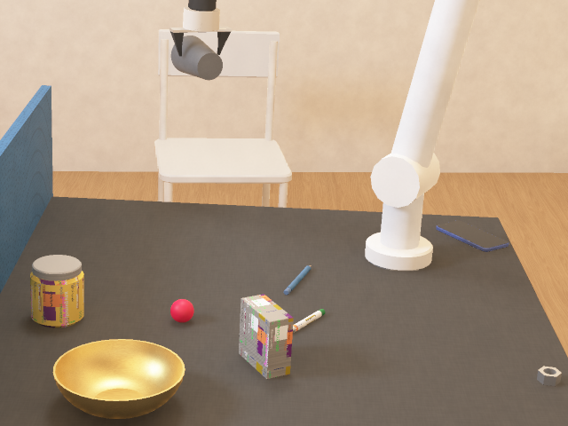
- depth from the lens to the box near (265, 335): 1.82 metres
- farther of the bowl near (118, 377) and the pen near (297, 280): the pen
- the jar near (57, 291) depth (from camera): 1.94 metres
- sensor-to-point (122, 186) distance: 5.09 metres
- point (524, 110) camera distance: 5.46 metres
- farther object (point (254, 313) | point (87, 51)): point (87, 51)
